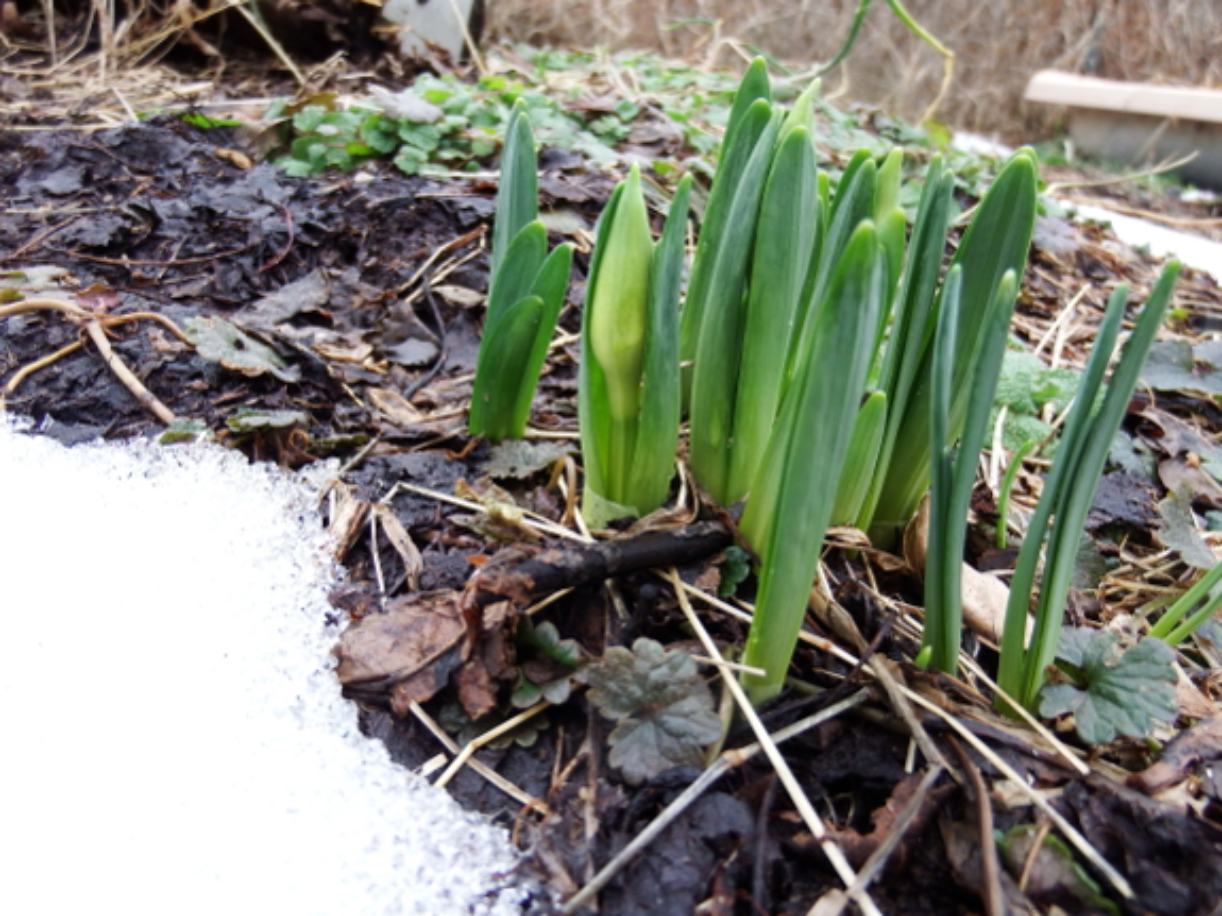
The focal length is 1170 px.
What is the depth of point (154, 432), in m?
0.357
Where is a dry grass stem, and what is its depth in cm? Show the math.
Position in the image: (479, 764)
Endpoints: (411, 708), (547, 815)
Size in pixels = sqrt((547 - 411)^2 + (815 - 708)^2) = 173 px
Physical size: about 3.9 cm
Distance from the camera = focal length * physical size / size in pixels = 1170 * 3.9 / 173 = 26.4 cm
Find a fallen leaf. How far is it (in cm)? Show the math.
Position in the image: (406, 642)
Endpoints: (336, 668), (466, 623)
Size in pixels = sqrt((466 - 336)^2 + (668 - 623)^2) = 138 px
Physical size: about 3.3 cm
Distance from the camera = focal length * physical size / size in pixels = 1170 * 3.3 / 138 = 28.0 cm
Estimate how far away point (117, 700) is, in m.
0.270
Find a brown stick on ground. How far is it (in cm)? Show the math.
Position in the image: (591, 562)
Endpoints: (468, 587), (732, 534)
Size in pixels = sqrt((732 - 468)^2 + (587 - 534)^2) = 269 px
Physical size: about 6.5 cm
Distance from the camera = focal length * physical size / size in pixels = 1170 * 6.5 / 269 = 28.3 cm
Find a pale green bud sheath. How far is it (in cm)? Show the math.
Position in the image: (621, 324)
Endpoints: (617, 498), (634, 166)
Size in pixels = sqrt((634 - 617)^2 + (498 - 166)^2) = 332 px
Physical size: about 8.0 cm
Distance from the camera = focal length * physical size / size in pixels = 1170 * 8.0 / 332 = 28.2 cm
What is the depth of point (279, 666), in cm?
28.2
